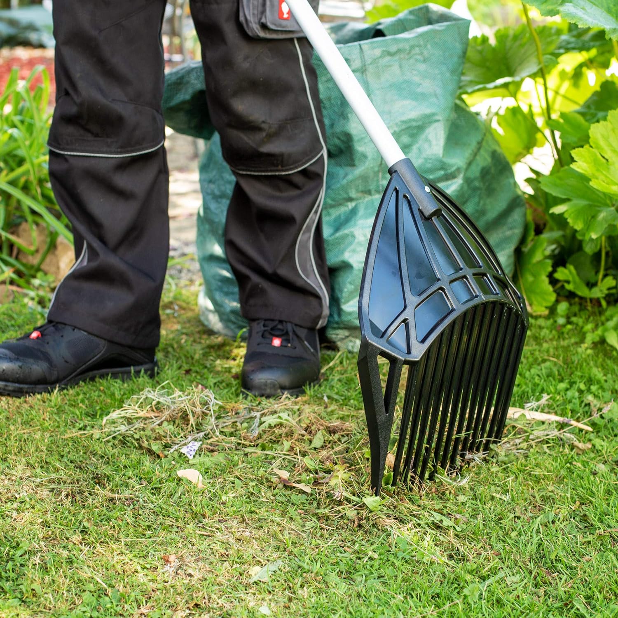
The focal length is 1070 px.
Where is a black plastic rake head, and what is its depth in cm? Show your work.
Location: (435, 335)
Opposite edges: (408, 162), (440, 468)
Span in pixels = sqrt((440 - 408)^2 + (468 - 162)^2) = 308 px
Physical span: about 41.9 cm
Depth = focal length * physical span / span in pixels = 1070 * 41.9 / 308 = 145.6 cm
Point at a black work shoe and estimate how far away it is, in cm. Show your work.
Location: (280, 358)
Opposite edges: (242, 385), (317, 332)
Span in pixels = sqrt((317 - 242)^2 + (385 - 332)^2) = 92 px
Physical span: about 15.3 cm
Depth = focal length * physical span / span in pixels = 1070 * 15.3 / 92 = 177.9 cm
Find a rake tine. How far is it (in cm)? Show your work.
Location: (438, 398)
Opposite edges: (421, 479), (454, 324)
Span in pixels = sqrt((454 - 421)^2 + (479 - 324)^2) = 158 px
Physical span: about 21.6 cm
Depth = focal length * physical span / span in pixels = 1070 * 21.6 / 158 = 146.3 cm
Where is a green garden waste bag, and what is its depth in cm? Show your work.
Location: (356, 165)
Opposite edges: (197, 249), (462, 101)
Span in pixels = sqrt((462 - 197)^2 + (249 - 101)^2) = 304 px
Physical span: about 54.5 cm
Depth = focal length * physical span / span in pixels = 1070 * 54.5 / 304 = 191.8 cm
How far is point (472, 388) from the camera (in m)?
1.498
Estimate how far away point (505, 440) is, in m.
1.605
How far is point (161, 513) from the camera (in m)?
1.450
